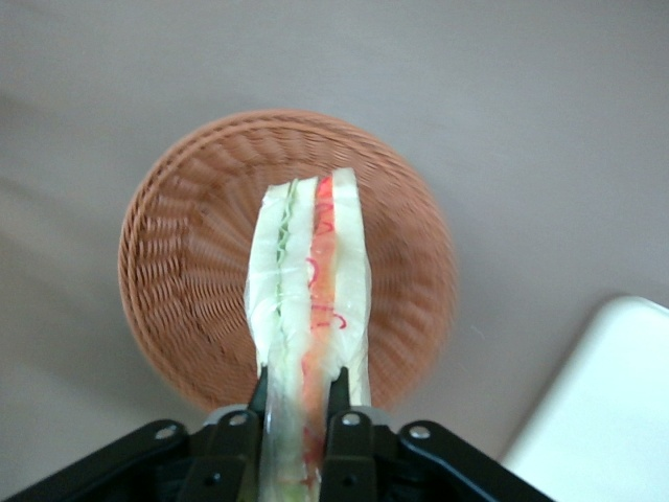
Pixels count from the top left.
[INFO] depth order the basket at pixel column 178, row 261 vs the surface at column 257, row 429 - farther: basket at pixel column 178, row 261
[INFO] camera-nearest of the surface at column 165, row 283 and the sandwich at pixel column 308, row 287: sandwich at pixel column 308, row 287
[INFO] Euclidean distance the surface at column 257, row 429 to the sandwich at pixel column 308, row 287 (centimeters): 5.6
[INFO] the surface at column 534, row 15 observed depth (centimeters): 33.7
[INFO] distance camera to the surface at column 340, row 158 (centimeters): 34.5
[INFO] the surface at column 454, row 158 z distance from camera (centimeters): 36.7
